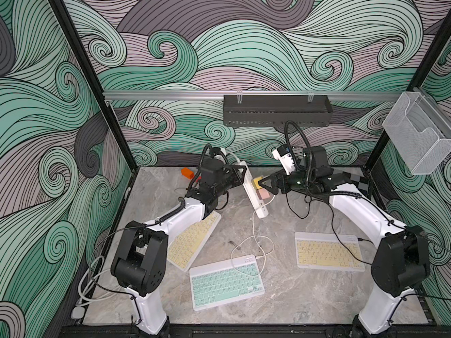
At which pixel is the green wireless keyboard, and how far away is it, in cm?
(233, 280), 87.8 cm
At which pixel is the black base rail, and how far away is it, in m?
(263, 337), 0.770 m
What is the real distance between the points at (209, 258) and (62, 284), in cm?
47.2
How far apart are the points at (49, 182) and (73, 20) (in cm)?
52.5
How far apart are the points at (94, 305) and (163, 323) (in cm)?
32.9
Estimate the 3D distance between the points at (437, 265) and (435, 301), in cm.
12.7
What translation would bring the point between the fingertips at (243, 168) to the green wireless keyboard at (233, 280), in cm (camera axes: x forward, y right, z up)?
-2.5, -3.5, -39.8
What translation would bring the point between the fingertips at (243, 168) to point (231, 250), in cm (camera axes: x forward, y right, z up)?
3.9, -4.4, -30.9
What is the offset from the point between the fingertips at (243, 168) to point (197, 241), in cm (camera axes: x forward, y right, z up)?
2.4, -17.2, -27.1
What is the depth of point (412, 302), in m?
0.83
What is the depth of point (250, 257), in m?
0.93
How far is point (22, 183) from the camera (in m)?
0.64
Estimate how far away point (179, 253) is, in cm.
92.8
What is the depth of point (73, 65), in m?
0.84
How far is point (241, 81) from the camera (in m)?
0.94
